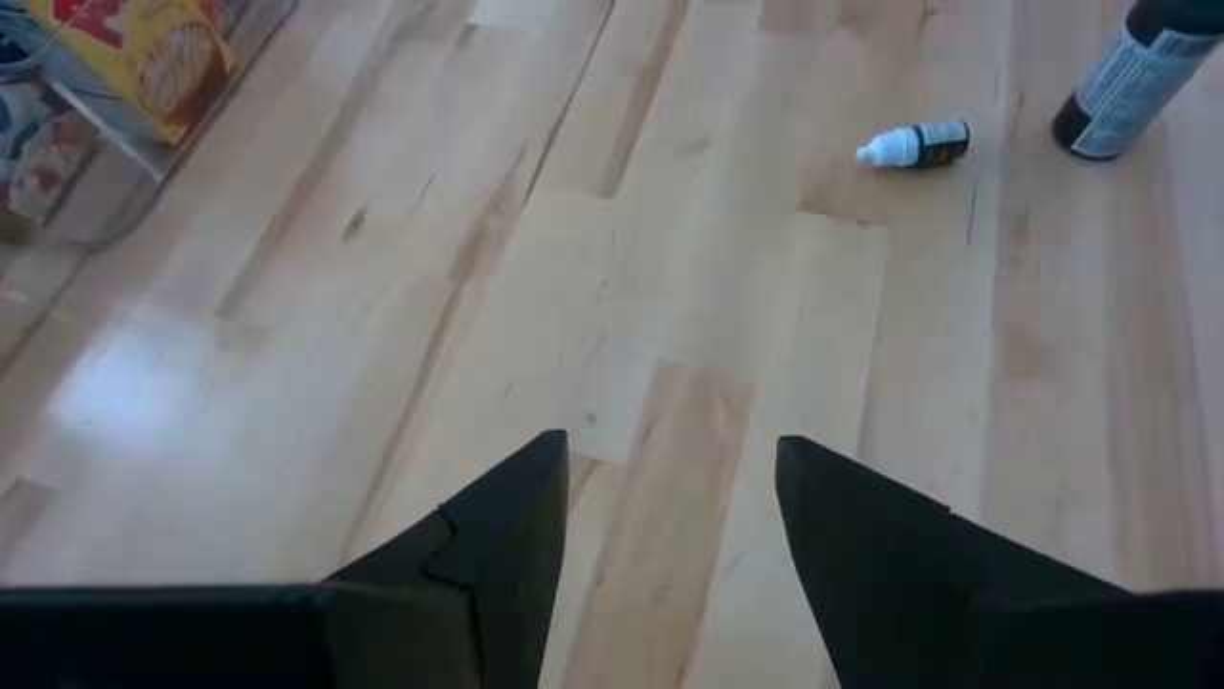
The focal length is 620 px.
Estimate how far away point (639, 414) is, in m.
0.260
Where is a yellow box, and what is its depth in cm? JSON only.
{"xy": [150, 44], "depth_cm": 32.4}
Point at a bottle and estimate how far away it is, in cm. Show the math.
Pixel: (1171, 35)
Edge pixels: (1110, 50), (1171, 96)
Apparent span = sqrt((1171 - 1110)^2 + (96 - 50)^2) = 76 px
Real span: about 3.1 cm
Depth = focal length * real span / apparent span = 620 * 3.1 / 76 = 25.3 cm
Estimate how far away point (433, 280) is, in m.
0.299
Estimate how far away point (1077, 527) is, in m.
0.223
